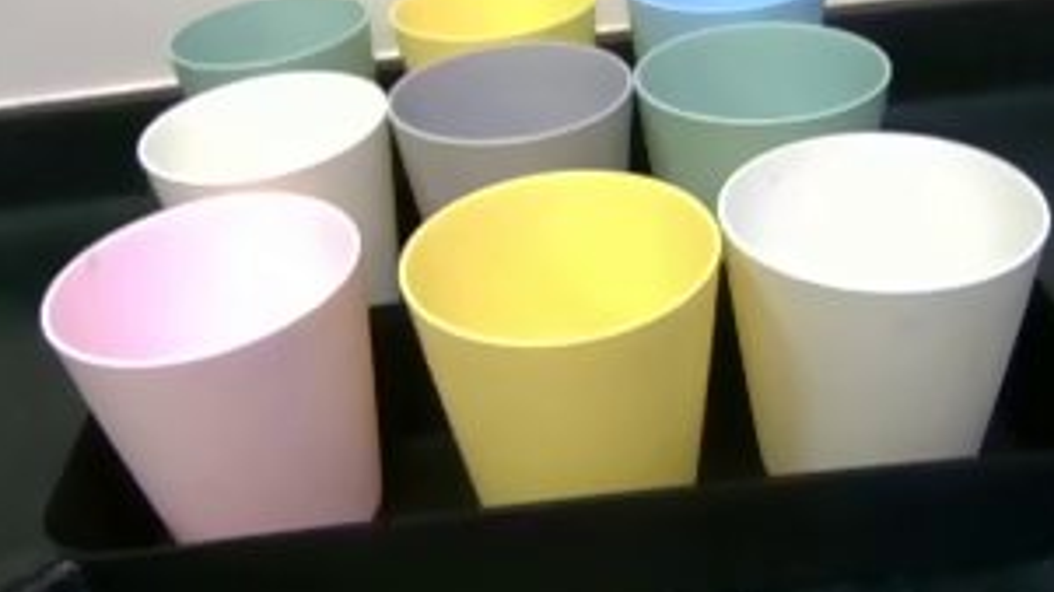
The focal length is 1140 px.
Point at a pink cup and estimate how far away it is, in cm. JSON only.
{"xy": [218, 359], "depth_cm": 24.9}
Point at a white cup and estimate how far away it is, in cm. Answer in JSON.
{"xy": [887, 296], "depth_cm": 24.2}
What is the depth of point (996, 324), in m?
0.255
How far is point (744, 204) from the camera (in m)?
0.282
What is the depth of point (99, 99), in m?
0.484
